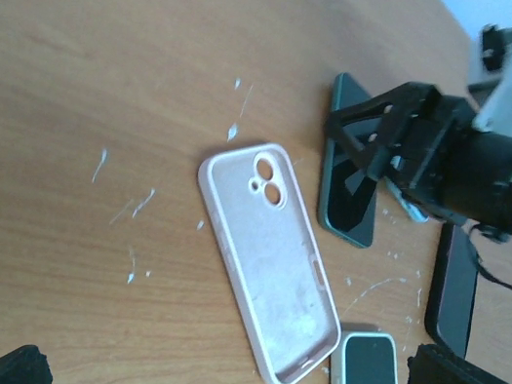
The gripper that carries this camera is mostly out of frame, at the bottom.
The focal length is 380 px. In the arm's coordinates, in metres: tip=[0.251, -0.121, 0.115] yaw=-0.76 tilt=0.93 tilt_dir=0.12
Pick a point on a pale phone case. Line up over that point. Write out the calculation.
Pale phone case: pixel (263, 233)
Going straight down, the gripper lands at: (80, 347)
Gap right in the picture ≈ 0.114 m
Gap up in the picture ≈ 0.069 m
Picture right, in the arm's axes = (cos(yaw), sin(yaw)) = (cos(-0.76), sin(-0.76)) = (0.725, -0.689)
Picture up, in the arm's axes = (-sin(yaw), cos(yaw)) = (0.689, 0.725)
Move = gap right × picture right + gap up × picture up = 0.114 × (0.725, -0.689) + 0.069 × (0.689, 0.725) = (0.130, -0.029) m
Target = tip + move = (0.251, -0.121) + (0.130, -0.029) = (0.381, -0.150) m
Length of the move = √(0.130² + (-0.029)²) = 0.133 m
Lined up before moving (within 0.02 m)? 0.133 ≥ 0.02, so no
